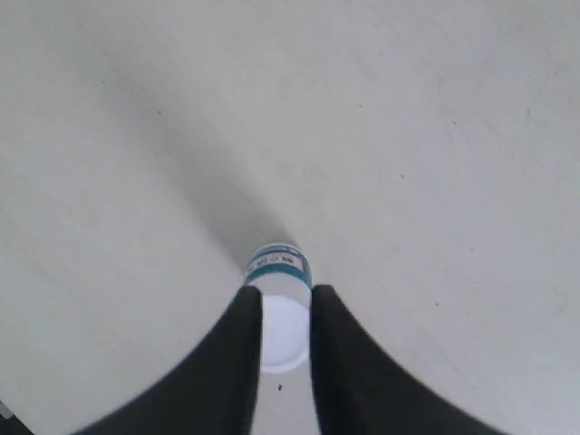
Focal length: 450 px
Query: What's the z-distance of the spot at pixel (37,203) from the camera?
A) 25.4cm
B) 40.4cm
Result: A)
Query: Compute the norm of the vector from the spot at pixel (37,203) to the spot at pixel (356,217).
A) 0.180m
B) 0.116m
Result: A)
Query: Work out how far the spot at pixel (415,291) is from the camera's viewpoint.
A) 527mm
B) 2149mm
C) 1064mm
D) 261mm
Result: D)
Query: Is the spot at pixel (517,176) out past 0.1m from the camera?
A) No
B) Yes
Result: B)
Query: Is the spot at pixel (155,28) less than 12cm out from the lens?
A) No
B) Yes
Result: A)
